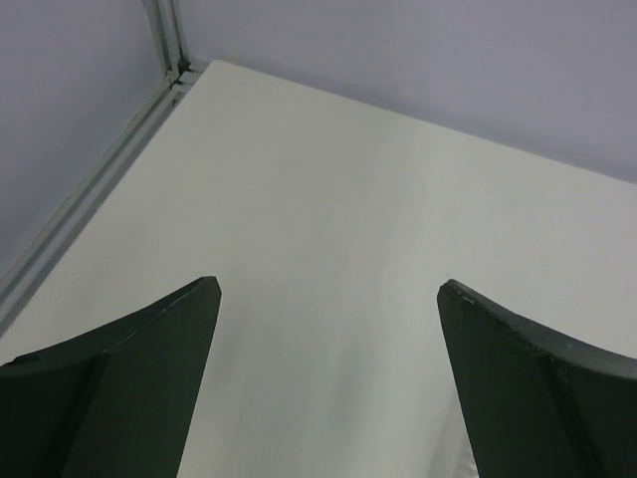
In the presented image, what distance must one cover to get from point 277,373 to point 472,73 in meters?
0.398

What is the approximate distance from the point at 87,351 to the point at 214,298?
6.8 cm

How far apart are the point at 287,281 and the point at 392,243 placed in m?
0.119

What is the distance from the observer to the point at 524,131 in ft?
1.642

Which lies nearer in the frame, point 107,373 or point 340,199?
point 107,373

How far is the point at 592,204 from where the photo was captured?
0.476 m

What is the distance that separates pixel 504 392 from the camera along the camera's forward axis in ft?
0.307

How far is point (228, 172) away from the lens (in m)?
0.434

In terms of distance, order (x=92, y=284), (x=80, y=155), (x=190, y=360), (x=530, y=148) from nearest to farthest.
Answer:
(x=190, y=360) → (x=92, y=284) → (x=80, y=155) → (x=530, y=148)

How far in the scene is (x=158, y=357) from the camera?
0.323 ft

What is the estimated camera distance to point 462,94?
48.1 centimetres

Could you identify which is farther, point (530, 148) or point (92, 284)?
point (530, 148)

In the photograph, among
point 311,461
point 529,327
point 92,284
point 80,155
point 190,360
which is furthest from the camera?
point 80,155

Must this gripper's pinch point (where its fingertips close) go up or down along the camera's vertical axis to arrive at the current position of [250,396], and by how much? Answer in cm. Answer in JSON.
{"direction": "down", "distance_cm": 10.8}

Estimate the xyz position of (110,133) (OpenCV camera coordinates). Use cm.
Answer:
(-26.5, -13.1, 48.0)

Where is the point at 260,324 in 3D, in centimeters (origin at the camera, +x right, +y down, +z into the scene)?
(-5.6, 7.5, 34.7)

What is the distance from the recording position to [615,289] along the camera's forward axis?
41.3 centimetres

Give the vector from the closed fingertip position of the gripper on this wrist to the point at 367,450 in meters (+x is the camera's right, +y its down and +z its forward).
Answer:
(0.034, 0.146, 0.154)

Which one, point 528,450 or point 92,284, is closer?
point 528,450

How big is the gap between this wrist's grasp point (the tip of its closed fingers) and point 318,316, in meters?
0.214

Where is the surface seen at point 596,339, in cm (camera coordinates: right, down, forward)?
(26.8, 9.8, 37.7)

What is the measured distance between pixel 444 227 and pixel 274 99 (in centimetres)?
27.3

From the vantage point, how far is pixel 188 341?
119mm

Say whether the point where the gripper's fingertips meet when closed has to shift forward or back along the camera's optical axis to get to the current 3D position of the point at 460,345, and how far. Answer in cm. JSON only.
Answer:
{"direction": "back", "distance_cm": 2.5}

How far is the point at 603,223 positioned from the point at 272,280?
39.9 centimetres

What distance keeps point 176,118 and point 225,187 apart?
0.125 meters

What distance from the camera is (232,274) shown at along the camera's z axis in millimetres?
369
